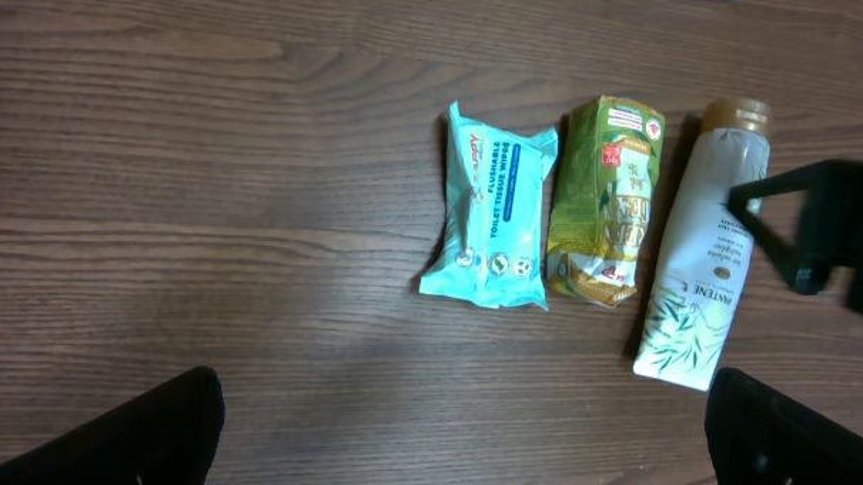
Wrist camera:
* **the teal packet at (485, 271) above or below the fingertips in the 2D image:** above
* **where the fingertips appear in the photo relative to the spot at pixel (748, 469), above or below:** above
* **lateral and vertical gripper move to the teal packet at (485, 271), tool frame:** right 18 mm, then down 75 mm
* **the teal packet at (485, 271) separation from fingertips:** 189 mm
